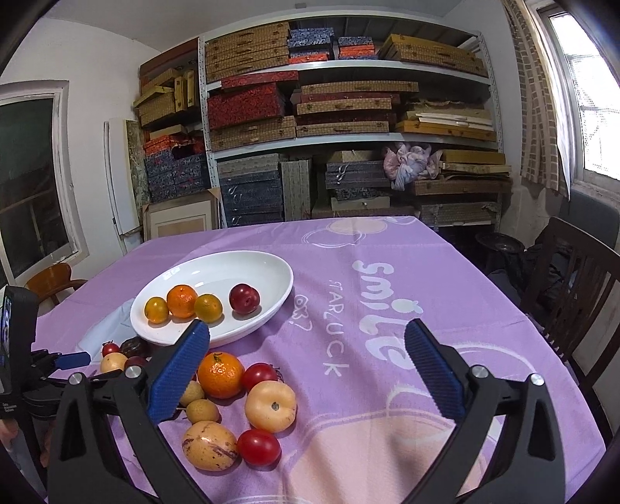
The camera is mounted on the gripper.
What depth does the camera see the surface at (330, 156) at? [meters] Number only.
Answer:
1.388
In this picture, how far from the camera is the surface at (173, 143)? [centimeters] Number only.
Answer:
145.0
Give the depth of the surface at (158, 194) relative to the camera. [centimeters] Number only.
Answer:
151.7
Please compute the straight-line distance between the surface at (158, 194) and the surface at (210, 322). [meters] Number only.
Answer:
1.674
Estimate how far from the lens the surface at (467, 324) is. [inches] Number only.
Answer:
9.5
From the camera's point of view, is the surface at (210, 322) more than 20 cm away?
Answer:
yes
